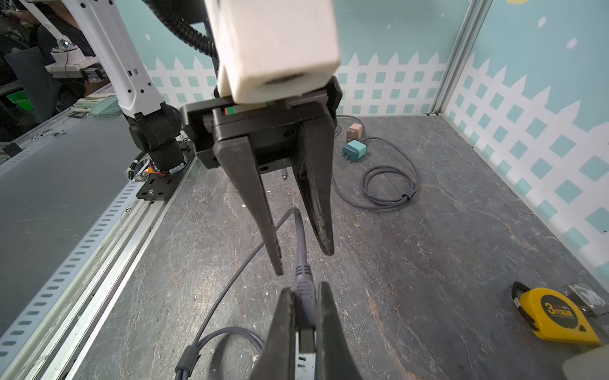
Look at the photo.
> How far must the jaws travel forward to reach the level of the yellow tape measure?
11.0 centimeters
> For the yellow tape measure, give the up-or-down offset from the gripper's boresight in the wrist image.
16.1 centimeters down
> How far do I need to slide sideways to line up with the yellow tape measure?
29.8 centimeters to the right
